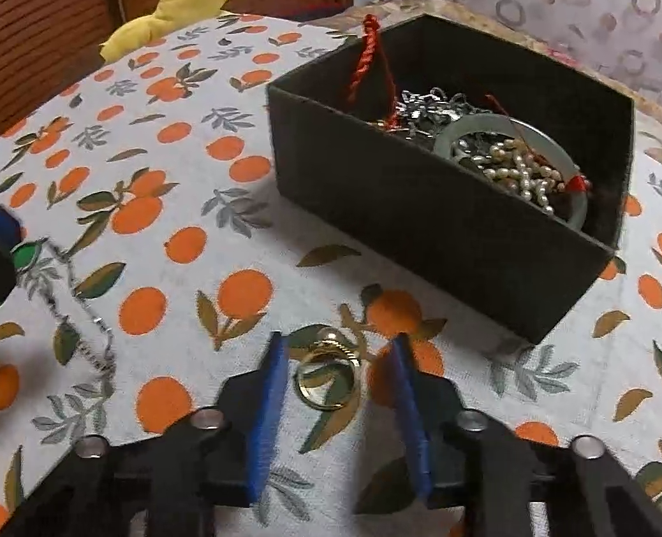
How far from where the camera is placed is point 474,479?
0.213 ft

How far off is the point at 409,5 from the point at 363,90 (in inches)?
45.76

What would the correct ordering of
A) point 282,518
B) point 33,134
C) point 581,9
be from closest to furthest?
1. point 282,518
2. point 33,134
3. point 581,9

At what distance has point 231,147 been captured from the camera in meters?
0.20

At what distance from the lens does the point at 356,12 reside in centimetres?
96.9

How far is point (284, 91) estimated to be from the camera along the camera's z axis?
0.13 metres

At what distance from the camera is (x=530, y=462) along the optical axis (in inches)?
2.54

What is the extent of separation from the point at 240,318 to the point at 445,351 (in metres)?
0.07

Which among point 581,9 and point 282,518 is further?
point 581,9

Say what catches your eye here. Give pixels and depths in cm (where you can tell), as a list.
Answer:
- black box (437,227): 12.3 cm
- gold ring (327,378)
- pearl string (523,170)

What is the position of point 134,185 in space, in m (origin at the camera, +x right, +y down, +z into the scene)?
(-0.103, -0.043, 0.185)

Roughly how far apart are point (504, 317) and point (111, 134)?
0.24m

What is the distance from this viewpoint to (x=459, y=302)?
0.14 meters

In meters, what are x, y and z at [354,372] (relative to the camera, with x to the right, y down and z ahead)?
(0.008, 0.035, 0.128)

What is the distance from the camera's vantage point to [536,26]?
1.45m

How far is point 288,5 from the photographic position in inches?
37.61

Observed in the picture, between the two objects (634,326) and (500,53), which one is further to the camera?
(500,53)

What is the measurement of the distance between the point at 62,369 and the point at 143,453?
8.4 centimetres
